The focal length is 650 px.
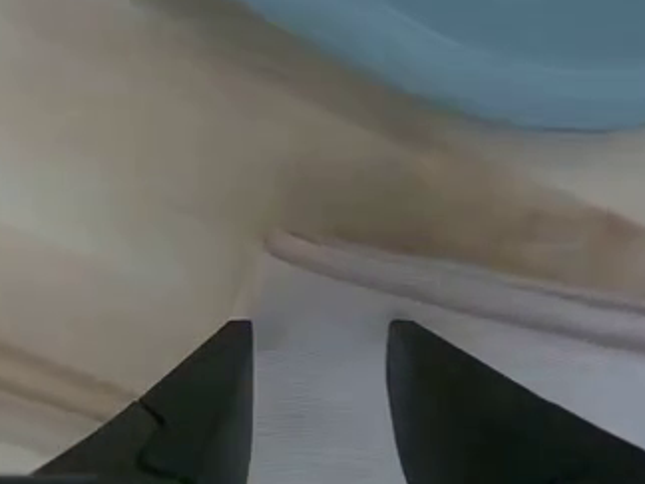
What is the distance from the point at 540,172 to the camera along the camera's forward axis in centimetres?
12.9

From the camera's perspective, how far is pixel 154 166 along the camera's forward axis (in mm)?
118

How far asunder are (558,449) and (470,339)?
67 mm

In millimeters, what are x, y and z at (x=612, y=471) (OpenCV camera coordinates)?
(26, 21, 62)

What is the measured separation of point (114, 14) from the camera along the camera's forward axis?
0.11 m

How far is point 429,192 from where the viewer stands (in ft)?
0.42

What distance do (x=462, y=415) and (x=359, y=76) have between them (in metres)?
0.07

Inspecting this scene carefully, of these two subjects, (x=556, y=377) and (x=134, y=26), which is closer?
(x=134, y=26)

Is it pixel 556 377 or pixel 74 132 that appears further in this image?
pixel 556 377

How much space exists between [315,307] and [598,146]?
62 millimetres

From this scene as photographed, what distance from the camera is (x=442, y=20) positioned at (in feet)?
0.37

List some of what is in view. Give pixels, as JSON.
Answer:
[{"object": "tan napkin", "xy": [556, 391]}]

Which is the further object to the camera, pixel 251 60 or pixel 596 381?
pixel 596 381

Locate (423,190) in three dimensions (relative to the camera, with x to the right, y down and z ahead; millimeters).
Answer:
(19, -10, 128)

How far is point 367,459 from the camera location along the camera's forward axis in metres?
0.14

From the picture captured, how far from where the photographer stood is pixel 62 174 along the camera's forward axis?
11.6cm

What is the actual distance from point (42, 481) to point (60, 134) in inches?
3.61

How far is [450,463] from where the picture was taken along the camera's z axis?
8.1 cm
